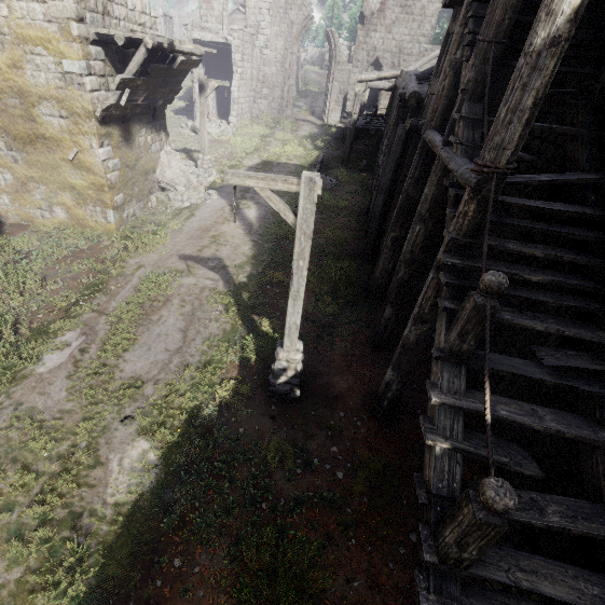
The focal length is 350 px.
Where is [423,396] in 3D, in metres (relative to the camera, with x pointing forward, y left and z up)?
(8.11, -2.79, -2.18)

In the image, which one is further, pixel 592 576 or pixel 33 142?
pixel 33 142

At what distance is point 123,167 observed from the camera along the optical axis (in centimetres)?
1316

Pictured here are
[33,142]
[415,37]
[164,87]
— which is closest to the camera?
[33,142]

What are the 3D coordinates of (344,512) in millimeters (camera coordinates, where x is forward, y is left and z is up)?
(5946, -714, -3631)

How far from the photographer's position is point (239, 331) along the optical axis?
949 centimetres

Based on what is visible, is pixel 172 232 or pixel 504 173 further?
pixel 172 232

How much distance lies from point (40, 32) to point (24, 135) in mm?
3243

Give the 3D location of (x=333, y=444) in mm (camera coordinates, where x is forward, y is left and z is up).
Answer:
(7006, -621, -2894)

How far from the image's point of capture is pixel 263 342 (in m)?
8.94

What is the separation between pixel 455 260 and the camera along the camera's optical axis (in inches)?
200

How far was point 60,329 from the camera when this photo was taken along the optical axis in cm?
863

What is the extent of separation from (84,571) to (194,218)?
12.4m

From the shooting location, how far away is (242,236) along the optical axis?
13864mm

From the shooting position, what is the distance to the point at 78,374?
7.53 meters

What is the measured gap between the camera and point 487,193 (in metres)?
4.76

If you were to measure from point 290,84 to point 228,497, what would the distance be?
34.0 m

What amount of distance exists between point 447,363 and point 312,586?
350 cm

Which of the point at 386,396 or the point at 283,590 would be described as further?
the point at 386,396

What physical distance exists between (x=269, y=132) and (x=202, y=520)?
28395 millimetres

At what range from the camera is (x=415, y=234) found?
766 cm

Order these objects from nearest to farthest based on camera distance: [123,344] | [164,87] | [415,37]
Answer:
[123,344], [164,87], [415,37]

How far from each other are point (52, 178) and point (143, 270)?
17.2ft
